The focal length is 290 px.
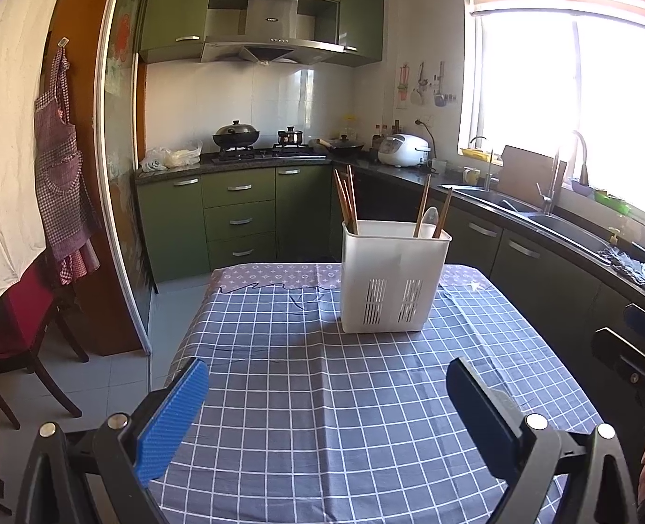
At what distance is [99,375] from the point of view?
1.048 meters

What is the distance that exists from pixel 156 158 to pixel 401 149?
154.8 centimetres

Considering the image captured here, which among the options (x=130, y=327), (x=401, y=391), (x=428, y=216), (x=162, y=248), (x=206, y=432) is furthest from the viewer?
(x=162, y=248)

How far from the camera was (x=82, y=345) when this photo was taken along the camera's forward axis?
1.121 meters

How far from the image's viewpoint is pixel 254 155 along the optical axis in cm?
181.0

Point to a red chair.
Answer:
[15, 320]

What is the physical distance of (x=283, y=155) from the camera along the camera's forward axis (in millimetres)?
1851

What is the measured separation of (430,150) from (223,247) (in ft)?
4.950

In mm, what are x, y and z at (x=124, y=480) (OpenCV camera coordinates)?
(-48, 50, 41)

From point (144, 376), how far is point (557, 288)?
1.715 metres

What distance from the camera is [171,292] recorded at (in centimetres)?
175.7

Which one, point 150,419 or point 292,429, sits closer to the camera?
point 150,419

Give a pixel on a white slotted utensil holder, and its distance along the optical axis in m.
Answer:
(395, 276), 0.377 m

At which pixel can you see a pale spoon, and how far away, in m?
(430, 217), 0.398 m

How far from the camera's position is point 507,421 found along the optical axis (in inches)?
2.43

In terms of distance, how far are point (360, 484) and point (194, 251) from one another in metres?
1.780

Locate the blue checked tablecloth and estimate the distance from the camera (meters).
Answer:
(330, 420), 0.284 meters

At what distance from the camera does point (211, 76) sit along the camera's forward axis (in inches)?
67.70

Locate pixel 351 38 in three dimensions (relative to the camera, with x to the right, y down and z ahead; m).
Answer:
(0.202, -1.674, 1.665)

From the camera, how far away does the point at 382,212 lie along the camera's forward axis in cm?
150.7

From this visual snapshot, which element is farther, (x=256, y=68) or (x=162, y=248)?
(x=256, y=68)
